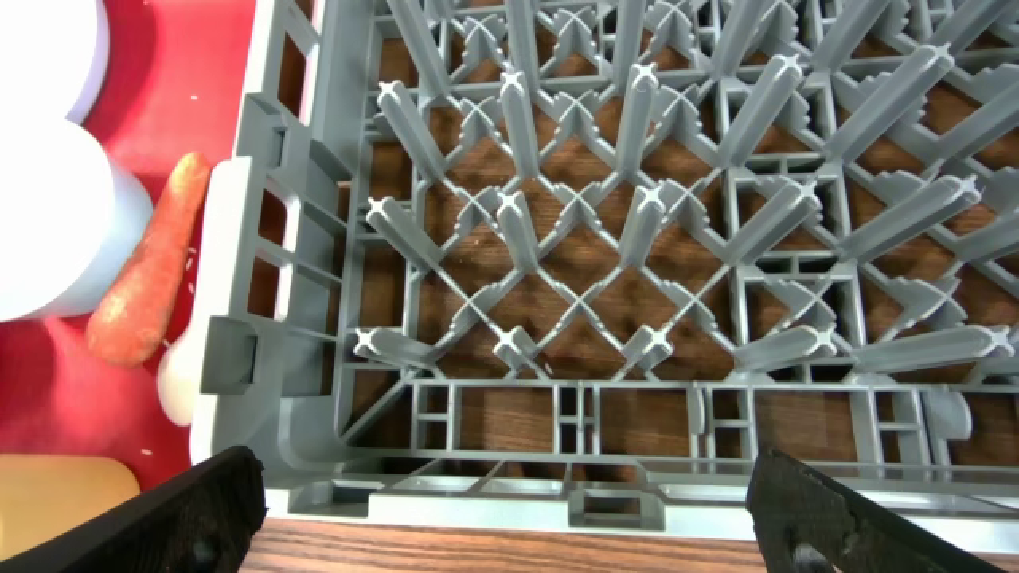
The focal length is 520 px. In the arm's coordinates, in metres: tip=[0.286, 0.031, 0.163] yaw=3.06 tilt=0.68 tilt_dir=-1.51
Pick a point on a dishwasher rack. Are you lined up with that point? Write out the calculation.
Dishwasher rack: at (639, 239)
Going straight down, the gripper lands at: (543, 435)
Gap right in the image: about 0.044 m
Gap up in the image: about 0.082 m
Image right, in the arm's axes = (cos(yaw), sin(yaw)) = (cos(3.06), sin(3.06)) = (-0.997, 0.082)
Image up, in the arm's axes = (-sin(yaw), cos(yaw)) = (-0.082, -0.997)
Move = gap right * image right + gap up * image up = 0.044 * (-0.997, 0.082) + 0.082 * (-0.082, -0.997) = (-0.051, -0.078) m
New position = tip + move = (0.286, 0.031) + (-0.051, -0.078) = (0.235, -0.047) m
Distance to move = sqrt((-0.051)^2 + (-0.078)^2) = 0.093 m
Lined up (within 0.02 m)? 0.093 >= 0.02, so no
